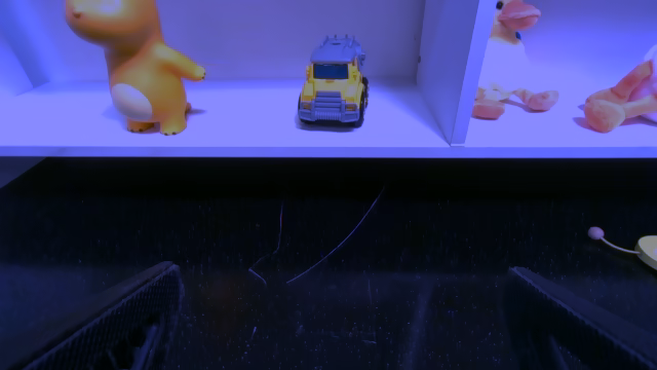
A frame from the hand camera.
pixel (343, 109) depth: 30.7 centimetres
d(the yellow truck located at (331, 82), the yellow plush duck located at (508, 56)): 19.0 centimetres
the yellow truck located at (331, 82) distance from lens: 30.7 centimetres
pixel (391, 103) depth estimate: 38.1 centimetres
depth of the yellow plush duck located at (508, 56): 33.9 centimetres
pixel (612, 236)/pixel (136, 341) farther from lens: Pixel (612, 236)
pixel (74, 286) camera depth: 29.7 centimetres
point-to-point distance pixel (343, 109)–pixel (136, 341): 25.6 centimetres
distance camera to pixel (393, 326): 25.5 centimetres
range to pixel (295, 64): 44.5 centimetres
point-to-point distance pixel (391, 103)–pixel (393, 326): 24.0 centimetres
